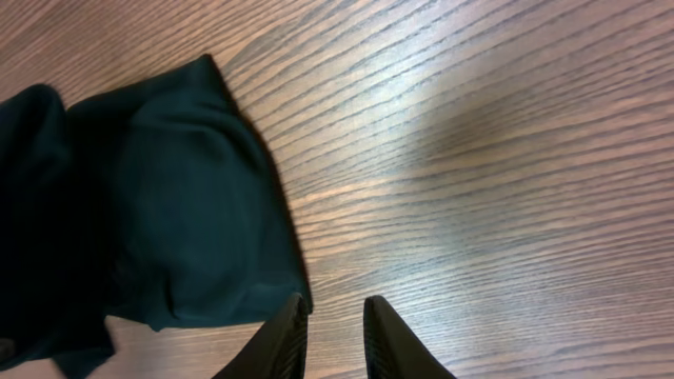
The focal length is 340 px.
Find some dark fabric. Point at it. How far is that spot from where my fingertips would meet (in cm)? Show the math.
Where the fingertips would meet: pixel (333, 313), depth ≈ 9.5 cm
Dark fabric: pixel (149, 240), depth ≈ 31.9 cm
Ahead = object depth − fingertip depth = 31.9 − 9.5 = 22.4 cm
Right of the fingertips ≈ -17.3 cm
Down from the fingertips ≈ 1.4 cm
Total distance = √(ahead² + right² + down²) = √(22.4² + (-17.3)² + 1.4²) = 28.3 cm
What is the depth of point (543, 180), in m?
0.22
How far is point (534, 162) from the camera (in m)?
0.21
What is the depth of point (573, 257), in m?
0.23
